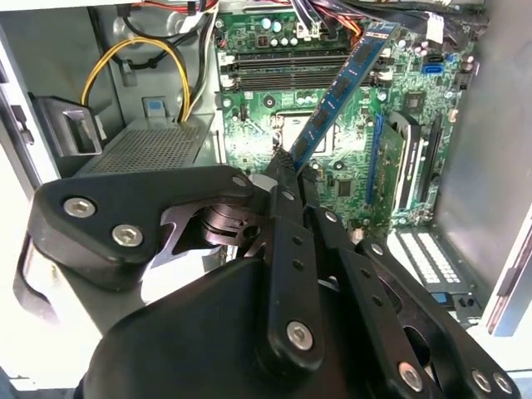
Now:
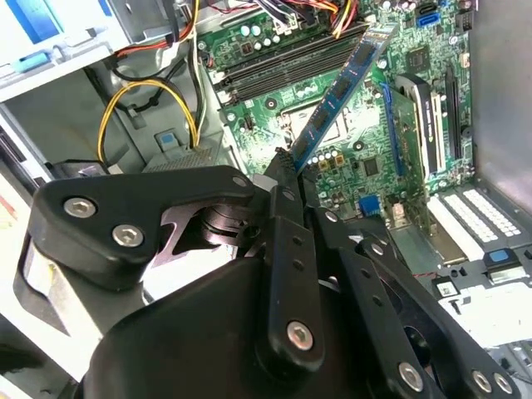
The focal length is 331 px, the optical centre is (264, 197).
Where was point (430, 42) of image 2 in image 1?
[428, 90]
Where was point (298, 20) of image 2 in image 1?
[320, 30]
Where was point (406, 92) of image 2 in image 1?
[398, 128]
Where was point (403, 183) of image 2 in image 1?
[369, 211]
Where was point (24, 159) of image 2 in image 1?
[6, 80]
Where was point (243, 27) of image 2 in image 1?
[265, 20]
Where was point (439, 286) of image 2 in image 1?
hidden
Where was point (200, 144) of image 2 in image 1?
[188, 120]
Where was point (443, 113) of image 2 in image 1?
[422, 157]
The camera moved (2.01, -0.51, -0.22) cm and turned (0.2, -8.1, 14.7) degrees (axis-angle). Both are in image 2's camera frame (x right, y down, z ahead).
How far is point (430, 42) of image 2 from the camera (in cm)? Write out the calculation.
In image 1: (428, 90)
Lens distortion: small
Corrected for the turn = (428, 90) rotated by (-0.2, 8.1, -14.7) degrees = (454, 36)
Parallax in x = 454 - 430 = 24 px
Pixels from centre = 454 - 264 = 190 px
Depth = (focal length × move right - pixels from centre × move ahead) / parallax = (331 × 2.01 - 190 × (-0.22)) / 24 = (665.31 - (-41.8)) / 24 = 707.11 / 24 = 29.5 cm
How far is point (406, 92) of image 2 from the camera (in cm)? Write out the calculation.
In image 1: (398, 128)
Lens distortion: small
Corrected for the turn = (398, 128) rotated by (-0.2, 8.1, -14.7) degrees = (431, 85)
Parallax in x = 431 - 406 = 25 px
Pixels from centre = 431 - 264 = 167 px
Depth = (focal length × move right - pixels from centre × move ahead) / parallax = (331 × 2.01 - 167 × (-0.22)) / 25 = (665.31 - (-36.74)) / 25 = 702.05 / 25 = 28.1 cm
